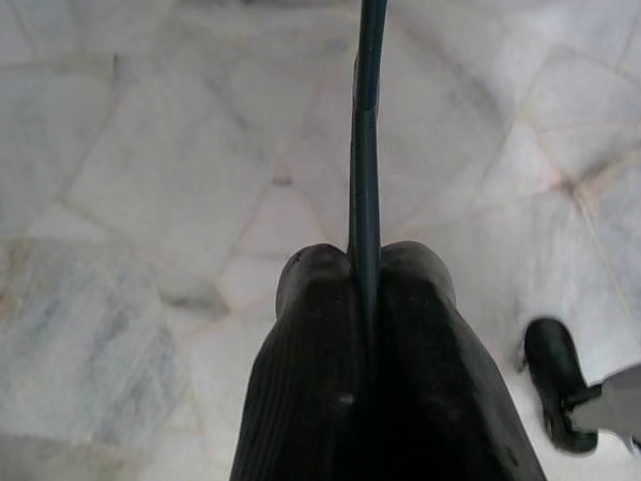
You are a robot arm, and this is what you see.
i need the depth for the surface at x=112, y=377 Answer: About 69.3 centimeters.
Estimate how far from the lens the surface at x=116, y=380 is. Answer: About 69.2 centimeters.
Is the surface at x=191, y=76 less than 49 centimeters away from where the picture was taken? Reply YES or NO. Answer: NO.
